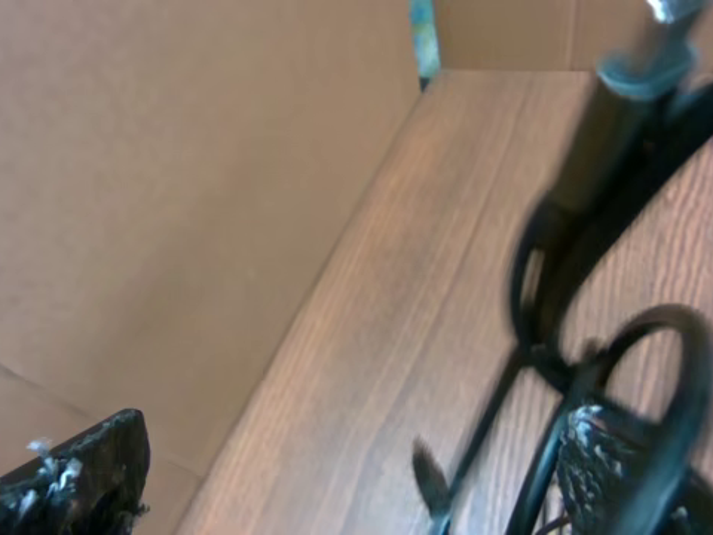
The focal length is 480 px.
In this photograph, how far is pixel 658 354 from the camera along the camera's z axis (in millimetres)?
462

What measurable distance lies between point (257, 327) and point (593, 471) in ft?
1.603

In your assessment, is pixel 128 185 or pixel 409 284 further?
pixel 409 284

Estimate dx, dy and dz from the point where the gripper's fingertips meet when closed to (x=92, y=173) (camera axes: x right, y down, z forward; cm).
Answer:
(-19.1, -10.2, 25.4)

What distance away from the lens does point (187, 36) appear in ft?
1.300

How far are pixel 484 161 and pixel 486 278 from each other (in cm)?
20.6

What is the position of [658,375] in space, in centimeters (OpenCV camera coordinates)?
(28.6, 10.2, 45.1)

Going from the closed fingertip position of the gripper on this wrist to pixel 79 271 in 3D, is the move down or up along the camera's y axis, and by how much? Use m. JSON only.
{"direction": "up", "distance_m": 0.031}

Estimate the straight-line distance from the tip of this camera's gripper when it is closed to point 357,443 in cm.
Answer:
42.2

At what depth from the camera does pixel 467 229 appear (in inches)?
24.42

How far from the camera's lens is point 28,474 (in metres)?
0.066

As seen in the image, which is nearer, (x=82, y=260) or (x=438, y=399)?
(x=82, y=260)

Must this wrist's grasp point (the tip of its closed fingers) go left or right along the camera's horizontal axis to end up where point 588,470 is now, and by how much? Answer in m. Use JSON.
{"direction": "right", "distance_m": 0.041}

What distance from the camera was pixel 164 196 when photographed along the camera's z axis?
407mm

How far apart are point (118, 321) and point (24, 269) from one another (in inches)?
3.41

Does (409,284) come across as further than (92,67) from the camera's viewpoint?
Yes

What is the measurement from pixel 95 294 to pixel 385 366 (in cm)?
29.9

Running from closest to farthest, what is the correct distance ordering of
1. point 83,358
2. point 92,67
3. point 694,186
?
point 92,67
point 83,358
point 694,186

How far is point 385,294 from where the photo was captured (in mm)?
593

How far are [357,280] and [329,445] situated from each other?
0.684ft

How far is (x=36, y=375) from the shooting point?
1.112 ft

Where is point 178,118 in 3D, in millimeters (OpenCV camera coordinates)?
(-149, -125, 404)

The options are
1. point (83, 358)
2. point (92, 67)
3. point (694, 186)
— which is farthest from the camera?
point (694, 186)

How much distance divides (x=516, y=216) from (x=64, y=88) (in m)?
0.497

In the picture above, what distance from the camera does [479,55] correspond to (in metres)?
0.809

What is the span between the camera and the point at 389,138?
74.8 centimetres

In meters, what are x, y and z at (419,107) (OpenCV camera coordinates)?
(0.106, -0.266, 0.804)
